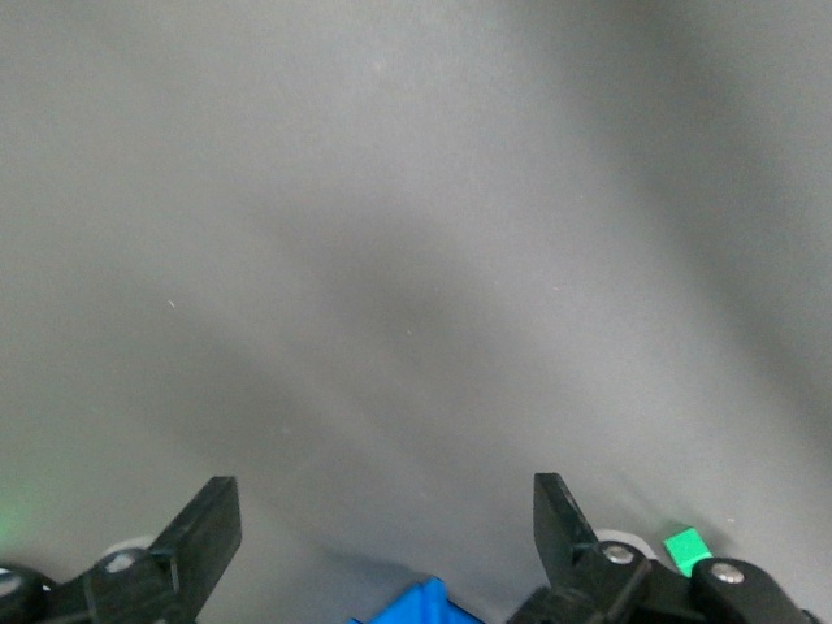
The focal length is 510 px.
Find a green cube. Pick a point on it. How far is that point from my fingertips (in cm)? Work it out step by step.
Where the fingertips would meet: pixel (388, 508), depth ≈ 16.4 cm
Green cube: pixel (685, 547), depth ≈ 54.1 cm
Forward = object depth - fingertip depth = 54.1 - 16.4 = 37.7 cm
Right of the fingertips ≈ 29.8 cm
Down from the fingertips ≈ 18.7 cm
Total distance = √(forward² + right² + down²) = √(37.7² + 29.8² + 18.7²) = 51.6 cm
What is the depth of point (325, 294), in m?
0.444
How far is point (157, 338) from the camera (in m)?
0.459
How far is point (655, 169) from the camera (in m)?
0.406
